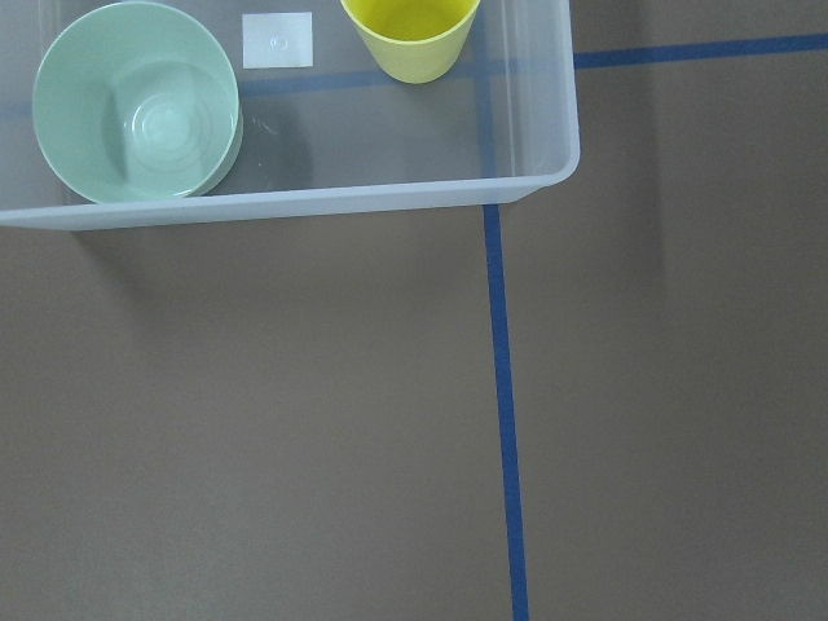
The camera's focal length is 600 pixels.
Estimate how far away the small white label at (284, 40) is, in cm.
39.1
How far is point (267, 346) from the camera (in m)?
0.382
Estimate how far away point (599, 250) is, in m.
0.376
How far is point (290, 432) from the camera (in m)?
0.382
